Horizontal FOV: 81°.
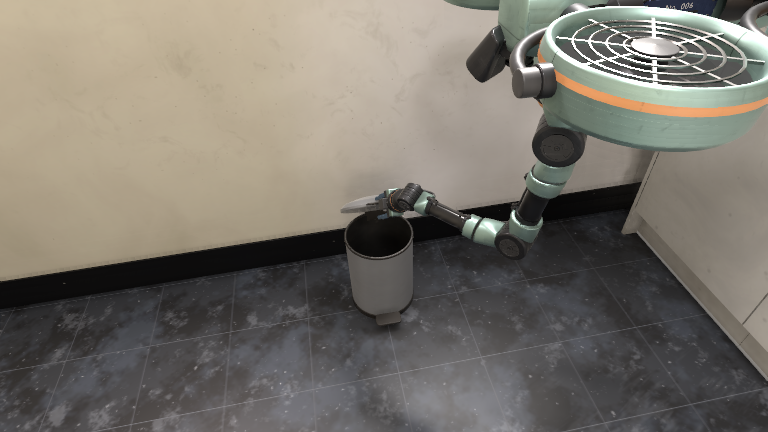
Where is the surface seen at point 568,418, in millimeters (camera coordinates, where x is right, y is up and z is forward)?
(589, -646, 1446)

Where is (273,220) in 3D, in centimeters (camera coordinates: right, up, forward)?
(-45.0, -1.8, 184.5)

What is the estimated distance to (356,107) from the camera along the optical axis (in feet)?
5.198

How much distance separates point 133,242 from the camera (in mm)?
1789

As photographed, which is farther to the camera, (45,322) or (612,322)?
(45,322)

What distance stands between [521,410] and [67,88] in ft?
5.695

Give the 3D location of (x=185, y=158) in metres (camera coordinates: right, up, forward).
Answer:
(-0.698, 0.202, 1.592)

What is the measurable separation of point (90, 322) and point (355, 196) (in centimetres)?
117.0

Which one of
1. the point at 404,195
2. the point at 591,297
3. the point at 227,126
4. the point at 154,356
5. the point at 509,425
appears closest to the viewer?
the point at 404,195

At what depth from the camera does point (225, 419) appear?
1491 millimetres

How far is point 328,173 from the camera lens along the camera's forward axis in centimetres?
174.4

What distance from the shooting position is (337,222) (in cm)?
191.5

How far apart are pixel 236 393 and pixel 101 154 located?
0.931 meters

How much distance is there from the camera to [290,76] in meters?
1.470

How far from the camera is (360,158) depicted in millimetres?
1726

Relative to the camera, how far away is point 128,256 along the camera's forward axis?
72.03 inches

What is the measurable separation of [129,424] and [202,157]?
92.1 cm

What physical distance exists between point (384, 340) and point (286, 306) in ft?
1.410

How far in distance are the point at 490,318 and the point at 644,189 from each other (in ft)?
2.762

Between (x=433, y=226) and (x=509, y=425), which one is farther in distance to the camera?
(x=433, y=226)

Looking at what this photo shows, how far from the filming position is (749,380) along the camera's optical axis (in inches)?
59.61

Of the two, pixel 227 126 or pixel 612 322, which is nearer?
pixel 227 126

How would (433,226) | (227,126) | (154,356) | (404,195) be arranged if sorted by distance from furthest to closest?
(433,226), (154,356), (227,126), (404,195)
